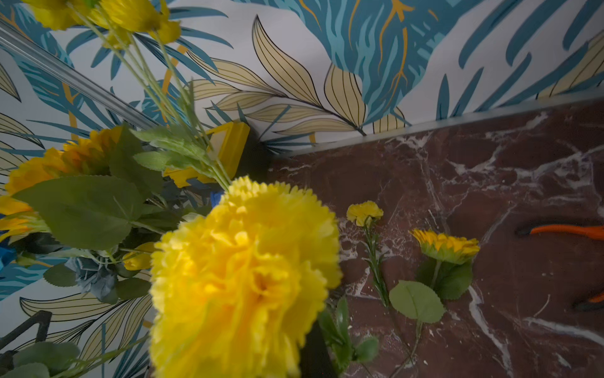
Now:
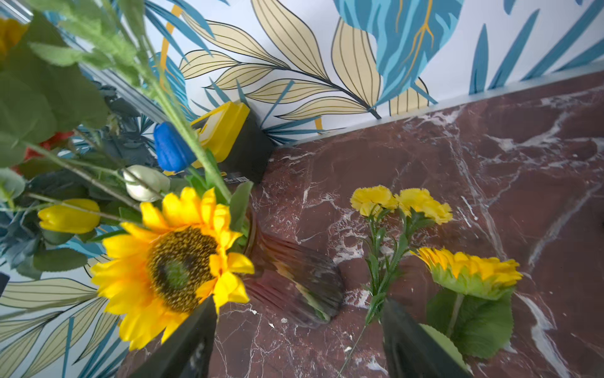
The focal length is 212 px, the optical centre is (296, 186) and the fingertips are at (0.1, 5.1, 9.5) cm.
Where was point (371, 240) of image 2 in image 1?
[368, 244]
